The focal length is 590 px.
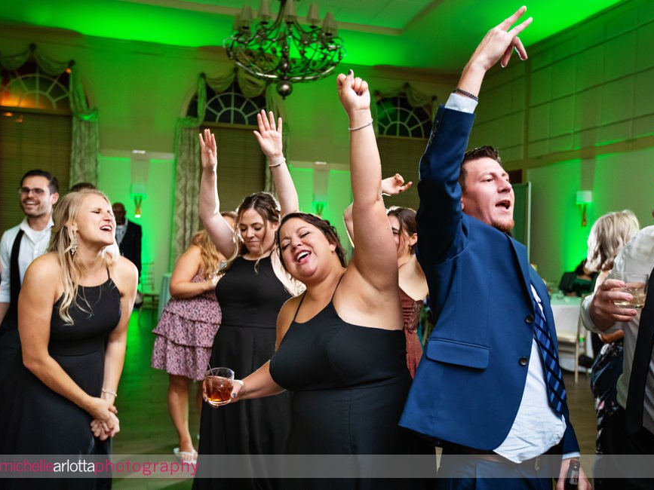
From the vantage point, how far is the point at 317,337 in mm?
1625

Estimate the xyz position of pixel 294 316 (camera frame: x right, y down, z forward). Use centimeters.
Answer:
(-10, 23, 187)

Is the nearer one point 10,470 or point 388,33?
point 10,470

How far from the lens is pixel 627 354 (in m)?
1.83

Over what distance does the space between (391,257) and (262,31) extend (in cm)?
501

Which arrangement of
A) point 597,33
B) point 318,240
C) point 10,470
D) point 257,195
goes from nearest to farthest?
point 318,240
point 10,470
point 257,195
point 597,33

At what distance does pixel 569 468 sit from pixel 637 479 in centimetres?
32

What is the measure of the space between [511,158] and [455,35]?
261 centimetres

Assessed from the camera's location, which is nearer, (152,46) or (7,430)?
(7,430)

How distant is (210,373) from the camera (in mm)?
1882

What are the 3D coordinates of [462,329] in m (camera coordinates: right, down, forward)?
(0.33, 0.20, 1.42)

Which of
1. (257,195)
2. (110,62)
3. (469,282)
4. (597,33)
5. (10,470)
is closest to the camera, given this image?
(469,282)

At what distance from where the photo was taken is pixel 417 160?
12.8 metres

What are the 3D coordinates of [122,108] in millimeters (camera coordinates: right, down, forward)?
(-3810, -2552, 10999)

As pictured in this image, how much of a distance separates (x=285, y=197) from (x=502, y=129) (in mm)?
9742

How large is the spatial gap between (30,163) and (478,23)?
8112 millimetres

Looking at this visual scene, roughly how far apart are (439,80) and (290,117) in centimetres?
343

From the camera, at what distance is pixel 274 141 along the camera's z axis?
2.63 metres

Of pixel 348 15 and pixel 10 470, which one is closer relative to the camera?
pixel 10 470

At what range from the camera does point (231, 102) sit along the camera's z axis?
11.7 metres

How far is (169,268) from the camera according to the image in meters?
11.3

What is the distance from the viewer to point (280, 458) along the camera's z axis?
9.47 feet

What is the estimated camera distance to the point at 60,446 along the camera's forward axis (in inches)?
89.0
